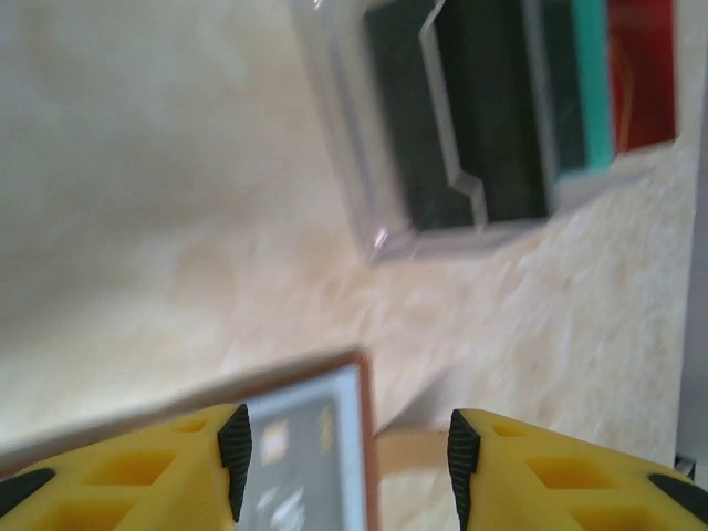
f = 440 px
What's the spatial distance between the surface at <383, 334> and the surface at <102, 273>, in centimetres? 11.1 cm
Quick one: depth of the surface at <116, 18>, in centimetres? 11.6 cm
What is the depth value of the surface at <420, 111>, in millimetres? 154 mm
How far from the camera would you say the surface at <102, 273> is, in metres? 0.121 m
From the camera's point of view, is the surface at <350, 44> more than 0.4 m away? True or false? false
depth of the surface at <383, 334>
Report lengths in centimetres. 18.7 cm
